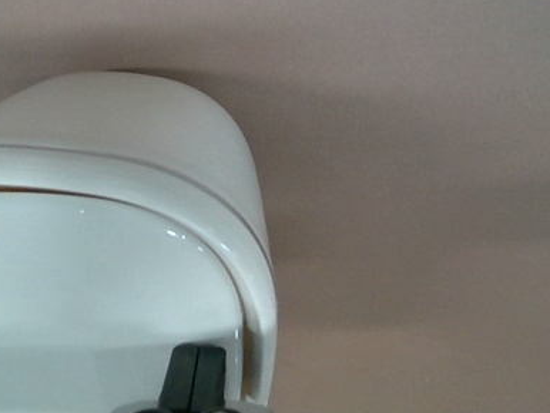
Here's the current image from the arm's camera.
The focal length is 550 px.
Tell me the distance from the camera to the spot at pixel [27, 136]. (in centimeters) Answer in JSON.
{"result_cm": 14.1}
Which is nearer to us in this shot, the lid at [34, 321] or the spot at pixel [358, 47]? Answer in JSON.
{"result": "lid at [34, 321]"}
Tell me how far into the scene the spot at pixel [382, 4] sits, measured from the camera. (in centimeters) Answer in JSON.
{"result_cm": 24.6}
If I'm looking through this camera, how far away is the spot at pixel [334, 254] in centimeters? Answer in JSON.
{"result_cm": 30.0}
